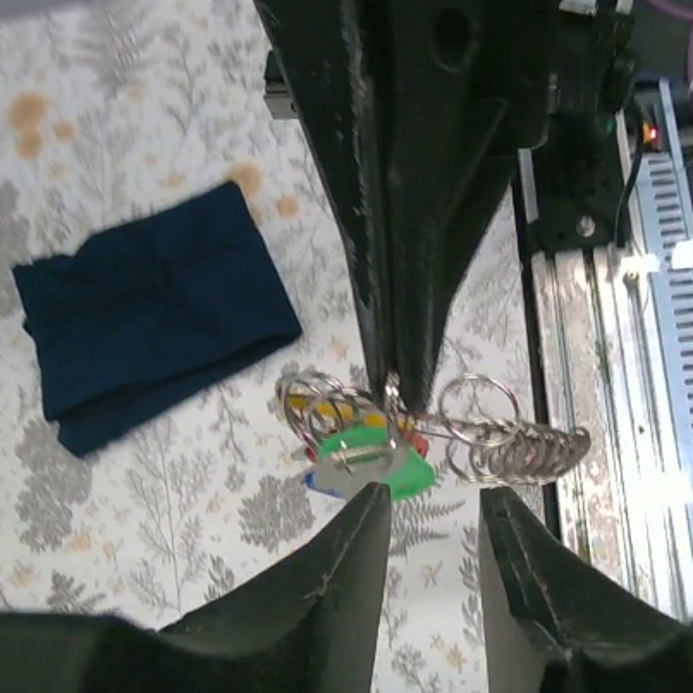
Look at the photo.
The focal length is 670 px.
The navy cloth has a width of 21cm.
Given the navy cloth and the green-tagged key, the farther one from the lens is the navy cloth.
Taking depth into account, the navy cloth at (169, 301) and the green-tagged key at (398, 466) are 45cm apart.
